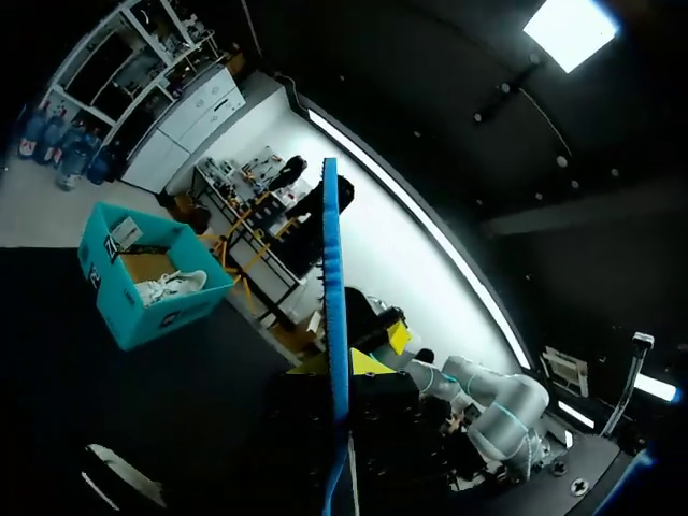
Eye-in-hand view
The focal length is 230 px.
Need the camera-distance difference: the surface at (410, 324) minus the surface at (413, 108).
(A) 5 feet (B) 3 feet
(B) 3 feet
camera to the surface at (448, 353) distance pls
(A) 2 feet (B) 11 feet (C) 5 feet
(B) 11 feet
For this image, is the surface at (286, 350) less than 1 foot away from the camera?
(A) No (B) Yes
(A) No
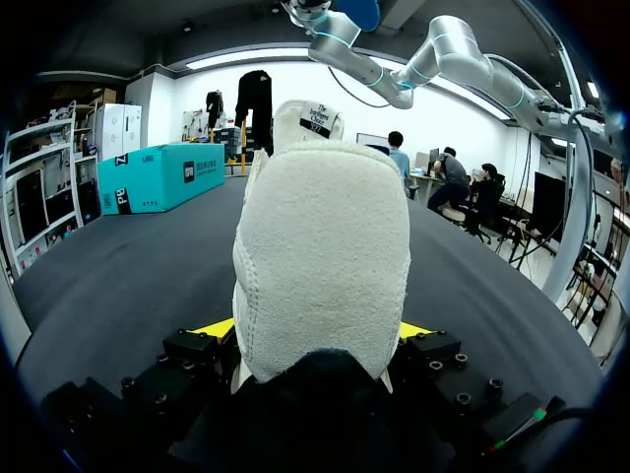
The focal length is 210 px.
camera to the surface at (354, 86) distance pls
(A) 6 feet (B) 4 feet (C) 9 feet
(C) 9 feet
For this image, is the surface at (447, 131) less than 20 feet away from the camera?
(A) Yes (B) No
(A) Yes
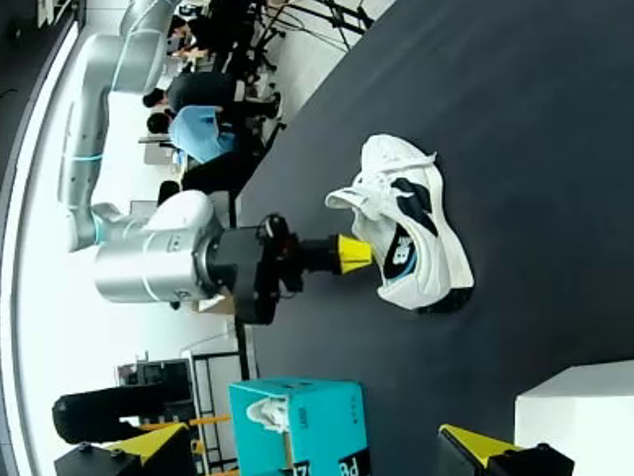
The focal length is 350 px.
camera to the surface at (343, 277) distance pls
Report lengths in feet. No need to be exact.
2 feet
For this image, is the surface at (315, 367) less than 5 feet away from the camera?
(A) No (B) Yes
(B) Yes
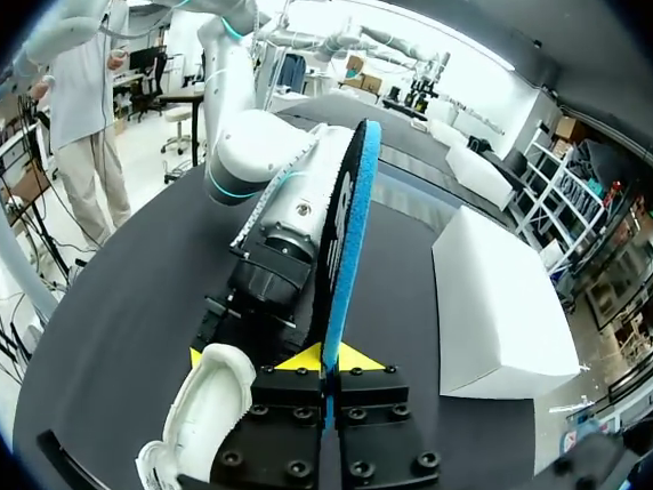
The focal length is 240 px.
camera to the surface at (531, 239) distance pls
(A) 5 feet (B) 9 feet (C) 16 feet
(B) 9 feet
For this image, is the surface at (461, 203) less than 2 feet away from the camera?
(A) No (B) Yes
(A) No
